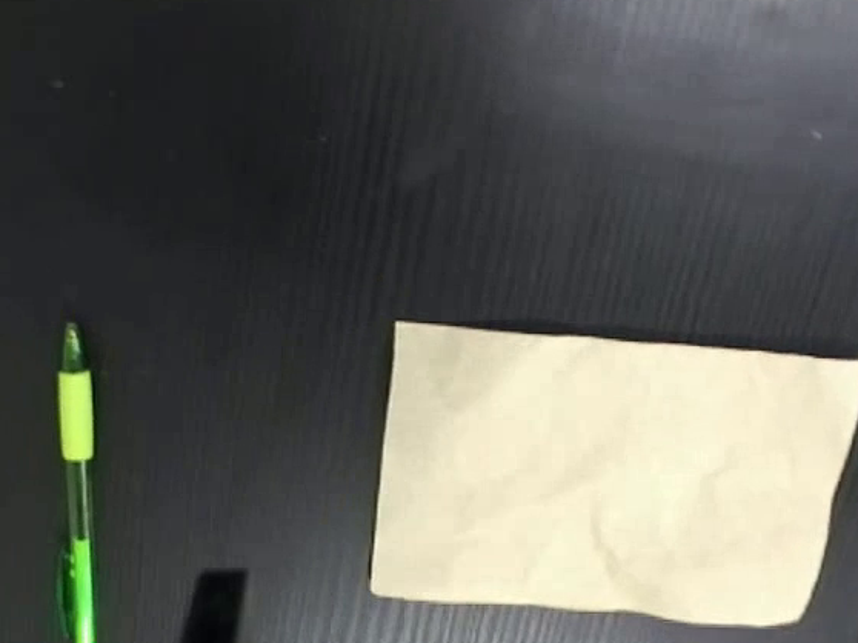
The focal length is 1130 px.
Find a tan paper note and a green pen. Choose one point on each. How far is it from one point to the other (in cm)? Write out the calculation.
Tan paper note: at (614, 474), depth ≈ 41.8 cm
Green pen: at (82, 502), depth ≈ 42.3 cm
Difference in the image plane ≈ 19.8 cm
Depth difference = 42.3 − 41.8 = 0.5 cm
Total distance = √(difference in the image plane² + depth difference²) = √(19.8² + 0.5²) = 19.8 cm
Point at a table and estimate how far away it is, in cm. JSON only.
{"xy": [240, 434], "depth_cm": 41.4}
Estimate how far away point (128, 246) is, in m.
0.389
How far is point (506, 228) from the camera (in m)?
0.385
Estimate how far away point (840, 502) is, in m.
0.422
